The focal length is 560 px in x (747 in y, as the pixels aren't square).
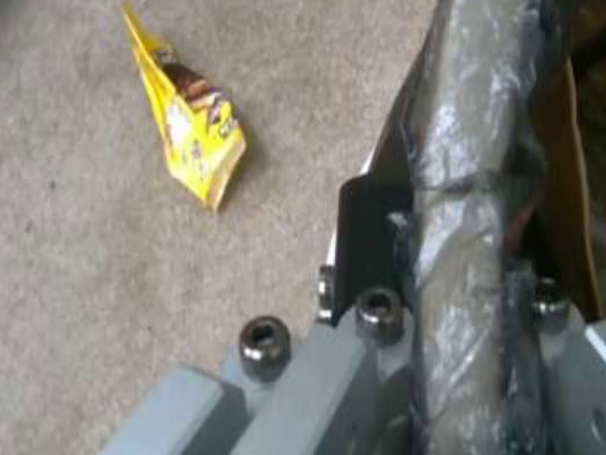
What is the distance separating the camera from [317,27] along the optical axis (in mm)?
570

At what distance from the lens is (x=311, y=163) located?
0.507 metres

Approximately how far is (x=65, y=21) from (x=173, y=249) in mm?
309

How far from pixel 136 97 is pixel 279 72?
156 mm

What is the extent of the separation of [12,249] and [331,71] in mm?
329

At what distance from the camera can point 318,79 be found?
54.2 centimetres

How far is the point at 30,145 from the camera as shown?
2.029ft

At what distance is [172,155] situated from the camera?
1.761 ft

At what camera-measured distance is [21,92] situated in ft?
2.157

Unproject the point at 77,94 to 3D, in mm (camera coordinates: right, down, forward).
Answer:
(-240, -107, 630)

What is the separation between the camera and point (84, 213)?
560 millimetres

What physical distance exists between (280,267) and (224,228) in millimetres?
64

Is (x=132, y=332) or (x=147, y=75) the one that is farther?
(x=147, y=75)

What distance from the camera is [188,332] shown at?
0.478 m

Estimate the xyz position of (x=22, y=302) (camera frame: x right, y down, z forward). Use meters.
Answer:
(-0.250, 0.050, 0.540)

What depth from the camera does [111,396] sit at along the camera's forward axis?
0.476 meters

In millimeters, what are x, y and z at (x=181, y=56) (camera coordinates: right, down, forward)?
(-126, -135, 609)

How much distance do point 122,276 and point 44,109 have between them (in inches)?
8.30

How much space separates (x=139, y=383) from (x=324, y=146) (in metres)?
0.212

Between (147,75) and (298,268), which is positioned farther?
(147,75)

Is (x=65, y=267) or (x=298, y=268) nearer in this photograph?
(x=298, y=268)
